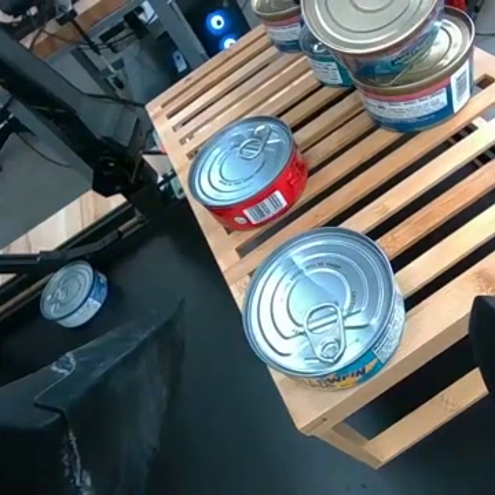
> does the blue-labelled tin at (414, 98) fall within 10 cm of gripper tips
No.
